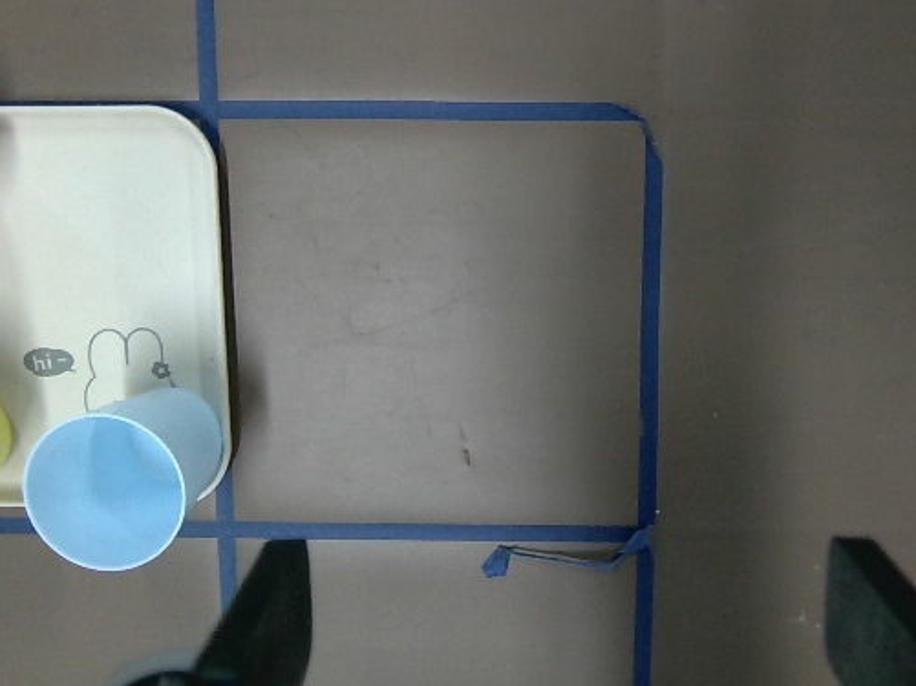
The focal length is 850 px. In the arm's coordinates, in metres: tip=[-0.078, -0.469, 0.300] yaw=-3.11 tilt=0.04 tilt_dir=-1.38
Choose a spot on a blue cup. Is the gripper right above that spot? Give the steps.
Blue cup: at (114, 476)
Where the gripper would land: (541, 313)
Error right in the picture ≈ -0.231 m
Error up in the picture ≈ -0.082 m
Picture right, in the arm's axes = (cos(yaw), sin(yaw)) = (cos(-3.11), sin(-3.11)) = (-1.000, -0.032)
Picture up, in the arm's axes = (-sin(yaw), cos(yaw)) = (0.032, -1.000)
Move = error right · picture right + error up · picture up = -0.231 · (-1.000, -0.032) + (-0.082) · (0.032, -1.000) = (0.228, 0.089) m
Target = tip + move = (-0.078, -0.469) + (0.228, 0.089) = (0.150, -0.380) m
Length of the move = √(0.228² + 0.089²) = 0.245 m
Lined up (within 0.02 m)? 0.245 ≥ 0.02, so no
